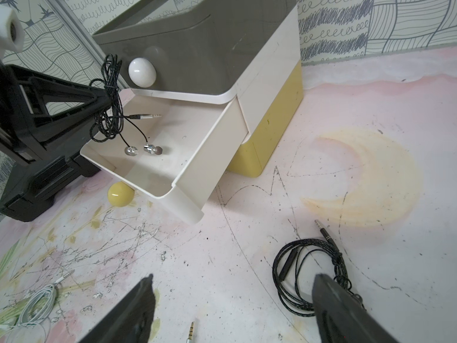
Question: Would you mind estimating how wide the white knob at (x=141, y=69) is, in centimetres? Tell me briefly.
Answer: Just about 2.8 centimeters.

